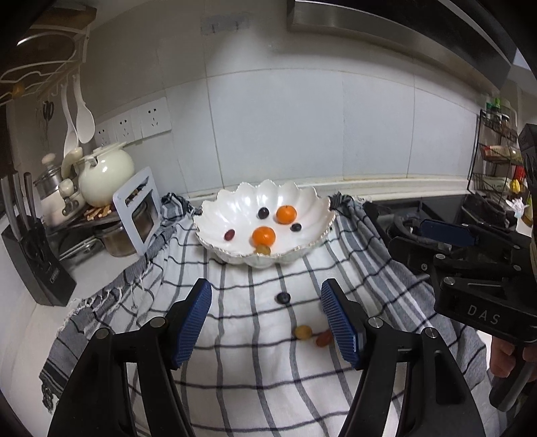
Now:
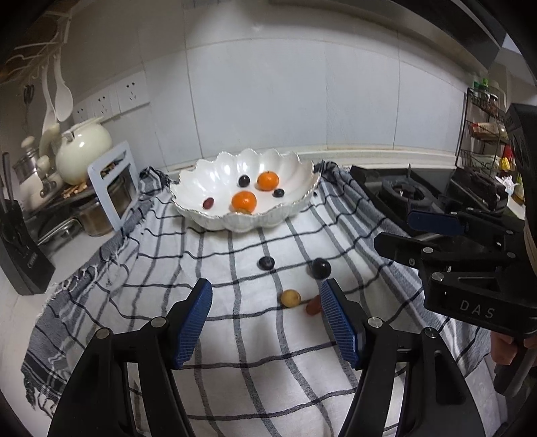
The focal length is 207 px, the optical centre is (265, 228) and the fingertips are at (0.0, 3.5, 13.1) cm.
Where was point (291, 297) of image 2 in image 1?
[304, 331]
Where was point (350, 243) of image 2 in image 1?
[360, 280]
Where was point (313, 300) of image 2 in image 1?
[323, 333]
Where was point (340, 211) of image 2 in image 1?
[353, 248]
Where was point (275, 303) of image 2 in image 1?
[289, 335]
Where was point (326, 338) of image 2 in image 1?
[332, 366]
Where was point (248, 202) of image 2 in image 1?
[268, 238]
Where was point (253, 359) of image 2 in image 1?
[268, 382]
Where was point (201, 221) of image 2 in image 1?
[224, 257]
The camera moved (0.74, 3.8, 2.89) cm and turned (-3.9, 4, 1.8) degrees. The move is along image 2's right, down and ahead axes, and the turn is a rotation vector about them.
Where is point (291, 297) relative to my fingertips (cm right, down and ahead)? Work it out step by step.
Match in image 1: (304, 331)
Lens distortion: too large to triangulate
Depth ≈ 22.7 cm
Right of the camera ≈ 2.9 cm
Down from the camera ≈ 7.9 cm
From the fingertips = (right, down, depth) - fingertips = (2.9, 7.9, 22.7) - (0.0, 3.5, 13.1) = (2.9, 4.4, 9.6) cm
Between the fingers? no
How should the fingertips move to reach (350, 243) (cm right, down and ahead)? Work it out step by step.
Match in image 1: (360, 280)
Lens distortion: too large to triangulate
Depth ≈ 30.3 cm
Right of the camera ≈ 13.3 cm
Down from the camera ≈ 2.4 cm
From the fingertips = (right, down, depth) - fingertips = (13.3, 2.4, 30.3) - (0.0, 3.5, 13.1) = (13.3, -1.1, 17.2) cm
Between the fingers? no
